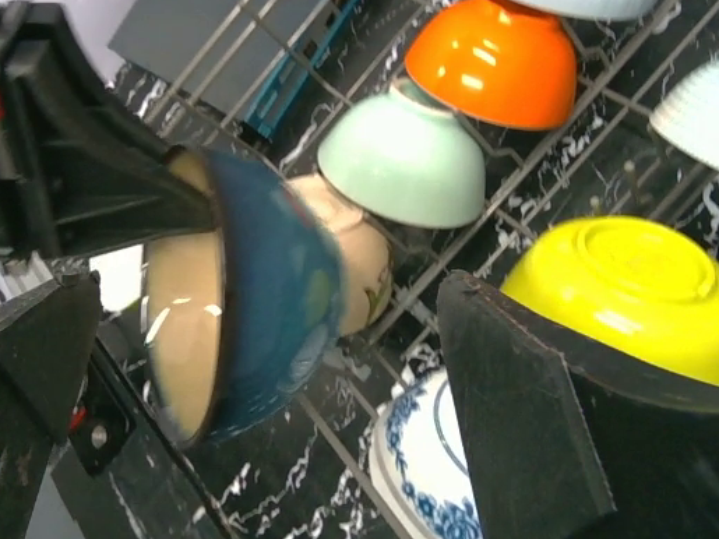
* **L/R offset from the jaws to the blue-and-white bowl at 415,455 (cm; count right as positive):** 6
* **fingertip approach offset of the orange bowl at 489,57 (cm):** 22
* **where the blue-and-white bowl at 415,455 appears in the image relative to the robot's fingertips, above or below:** below
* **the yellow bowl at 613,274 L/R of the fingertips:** right
